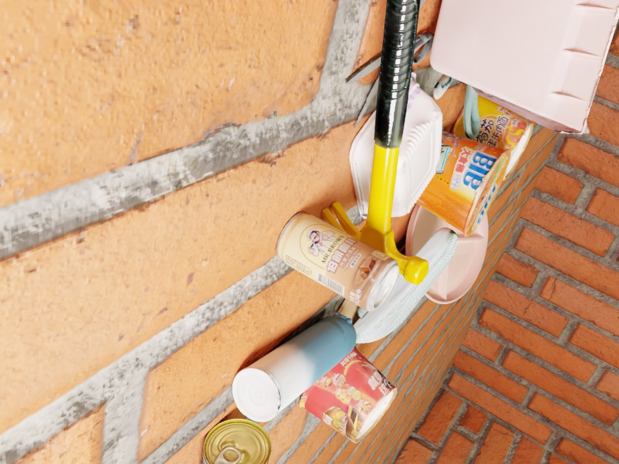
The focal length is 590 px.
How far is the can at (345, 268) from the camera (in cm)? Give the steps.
Edges: (281, 230), (391, 291)
Real size parallel to the image plane ≈ 12.7 cm
Size in the image = √((391 - 281)² + (291 - 230)²) = 126 px
Distance from the camera = focal length · real size / size in the image = 590 · 12.7 / 126 = 59.5 cm
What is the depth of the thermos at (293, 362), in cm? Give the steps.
Edges: (236, 407), (355, 332)
Real size parallel to the image plane ≈ 17.8 cm
Size in the image = √((355 - 236)² + (407 - 332)²) = 141 px
Distance from the camera = focal length · real size / size in the image = 590 · 17.8 / 141 = 74.5 cm
